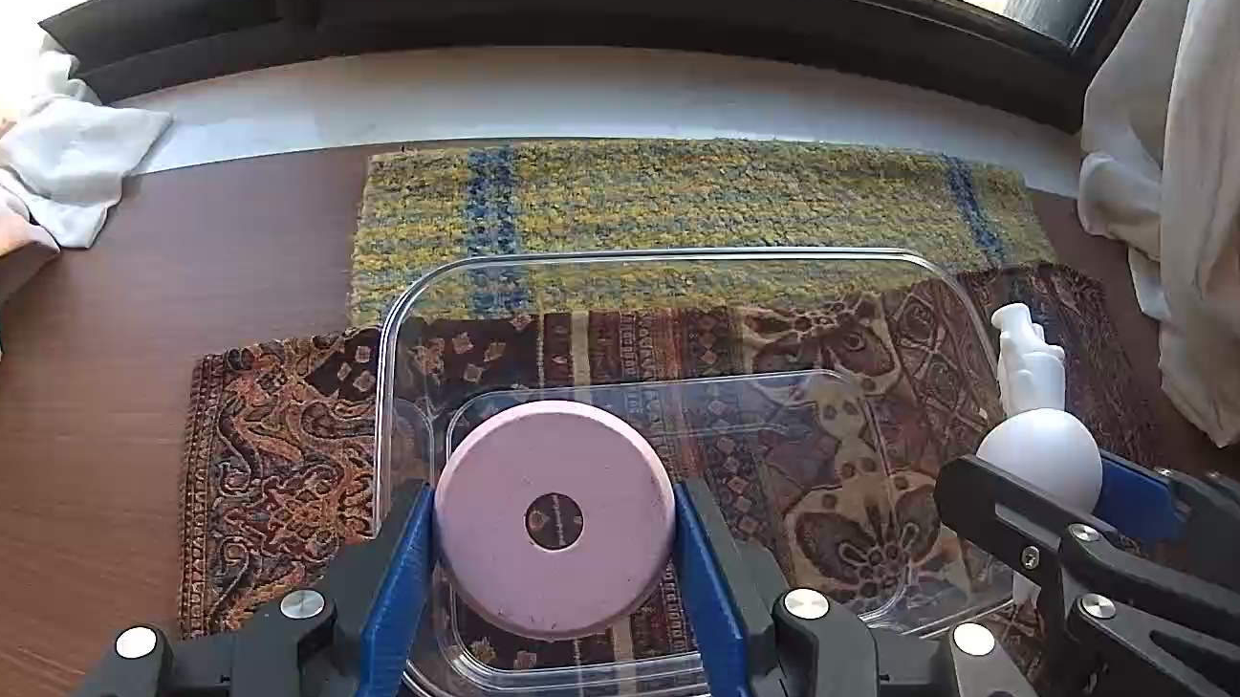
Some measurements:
Question: Seen from the camera, does the pink disc appear farther or closer than the patterned cloth at (280, 423)?
Answer: Closer.

Question: Is the pink disc narrow enough for a 2 centimeters grip? Reply YES or NO.
Answer: NO.

Question: In the picture, is the pink disc further left or further right than the patterned cloth at (280, 423)?
Answer: Right.

